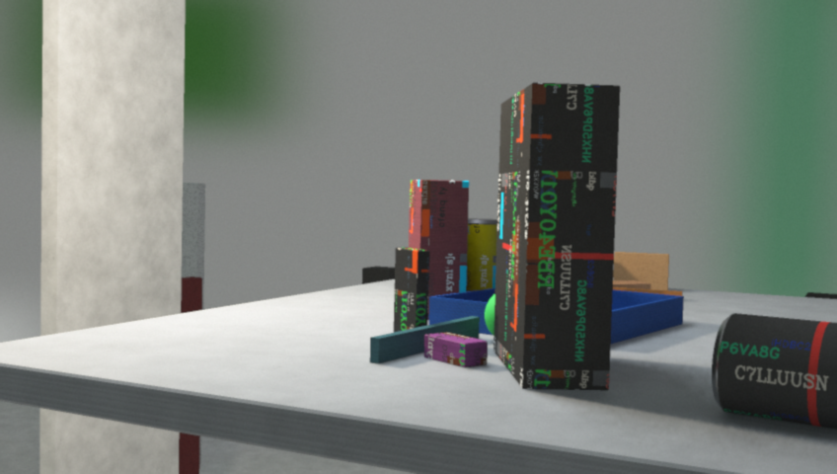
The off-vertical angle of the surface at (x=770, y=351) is 28 degrees.
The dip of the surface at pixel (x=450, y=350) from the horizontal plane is 90 degrees.
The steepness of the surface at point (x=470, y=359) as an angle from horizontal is 90 degrees.
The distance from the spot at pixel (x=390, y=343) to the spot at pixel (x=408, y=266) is 4.2 inches.
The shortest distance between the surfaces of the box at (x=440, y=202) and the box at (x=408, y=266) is 5.3 inches.
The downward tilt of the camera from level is 3 degrees.
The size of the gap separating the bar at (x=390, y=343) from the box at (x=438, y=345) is 0.5 inches.
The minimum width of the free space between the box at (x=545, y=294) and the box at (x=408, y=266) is 2.5 inches.
